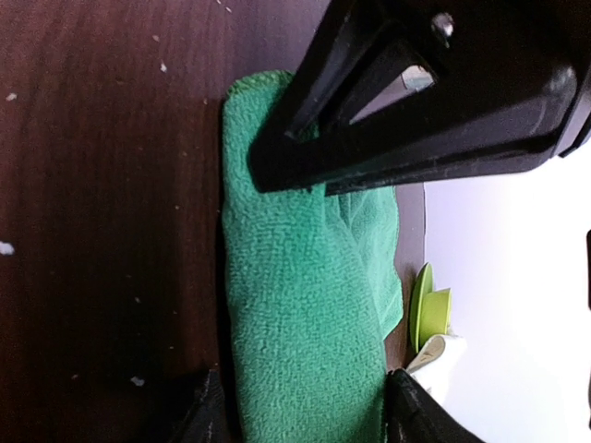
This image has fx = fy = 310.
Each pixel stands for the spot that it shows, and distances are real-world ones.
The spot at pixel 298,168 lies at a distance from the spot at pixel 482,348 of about 59.2 centimeters.
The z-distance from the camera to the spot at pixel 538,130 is 4.9 centimeters.
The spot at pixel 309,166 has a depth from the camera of 7.7 centimeters.
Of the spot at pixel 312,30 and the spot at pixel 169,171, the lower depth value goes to the spot at pixel 169,171.
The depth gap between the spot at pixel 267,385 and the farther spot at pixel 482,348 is 40.7 centimeters.
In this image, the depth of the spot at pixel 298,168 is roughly 8.0 centimeters.
